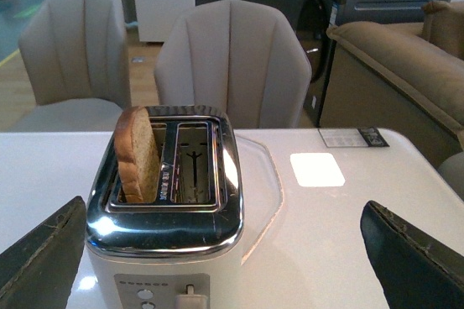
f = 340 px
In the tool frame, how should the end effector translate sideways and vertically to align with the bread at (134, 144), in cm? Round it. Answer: 7 cm left, 11 cm down
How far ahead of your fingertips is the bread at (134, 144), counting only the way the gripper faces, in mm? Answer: 219 mm
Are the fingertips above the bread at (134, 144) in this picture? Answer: no
